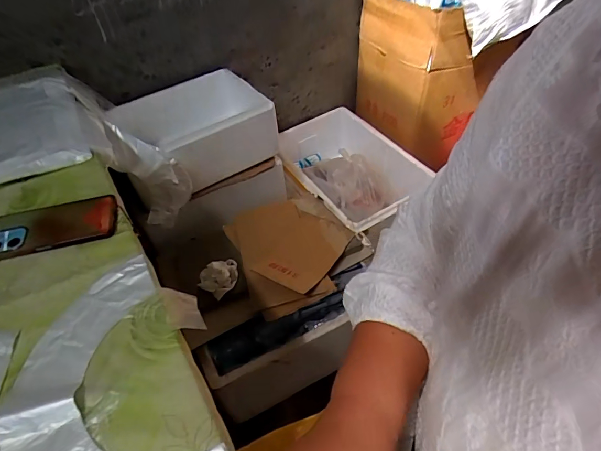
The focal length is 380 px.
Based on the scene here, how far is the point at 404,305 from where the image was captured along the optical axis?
328 mm

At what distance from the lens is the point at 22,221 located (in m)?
0.509

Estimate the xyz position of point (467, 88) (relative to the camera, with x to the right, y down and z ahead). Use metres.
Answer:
(0.549, -0.449, 1.257)

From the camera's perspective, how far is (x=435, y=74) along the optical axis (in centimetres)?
117.8

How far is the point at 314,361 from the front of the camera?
2.883 feet

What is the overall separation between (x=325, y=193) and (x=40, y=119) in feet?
2.563

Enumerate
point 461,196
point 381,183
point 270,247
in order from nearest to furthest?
point 461,196 → point 270,247 → point 381,183

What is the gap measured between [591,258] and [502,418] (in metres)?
0.087

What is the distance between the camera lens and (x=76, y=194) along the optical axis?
55.2 centimetres

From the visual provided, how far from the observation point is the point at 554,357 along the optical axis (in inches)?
6.71

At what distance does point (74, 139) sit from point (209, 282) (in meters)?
0.364

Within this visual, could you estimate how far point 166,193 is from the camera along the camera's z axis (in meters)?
0.850

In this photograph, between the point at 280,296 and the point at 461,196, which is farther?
the point at 280,296

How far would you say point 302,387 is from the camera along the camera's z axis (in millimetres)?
968

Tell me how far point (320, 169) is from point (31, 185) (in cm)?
88.7

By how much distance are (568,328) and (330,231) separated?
75.4 centimetres

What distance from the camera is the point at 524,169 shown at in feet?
0.649

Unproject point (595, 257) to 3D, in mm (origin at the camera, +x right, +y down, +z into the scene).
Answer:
(127, 14, 166)

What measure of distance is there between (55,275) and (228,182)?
21.59 inches

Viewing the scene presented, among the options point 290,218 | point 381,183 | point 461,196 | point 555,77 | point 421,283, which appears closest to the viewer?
point 555,77

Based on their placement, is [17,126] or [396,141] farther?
[396,141]

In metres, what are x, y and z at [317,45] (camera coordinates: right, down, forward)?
(0.055, -0.593, 1.260)

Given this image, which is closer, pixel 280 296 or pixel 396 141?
pixel 280 296
